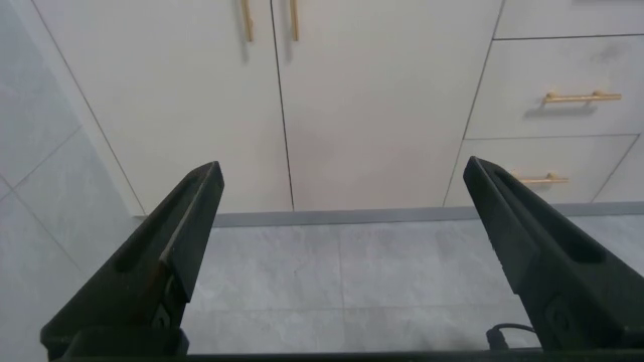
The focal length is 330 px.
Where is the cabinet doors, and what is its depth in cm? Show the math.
Pixel: (287, 91)
Opposite edges: (283, 105), (471, 105)
Apparent size = 471 - 283 = 188 px
Real size ≈ 40.2 cm
Distance from the camera = focal length · real size / apparent size = 330 · 40.2 / 188 = 70.6 cm
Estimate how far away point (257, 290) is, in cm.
84.6
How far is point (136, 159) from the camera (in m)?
0.76
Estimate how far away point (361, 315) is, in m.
0.79
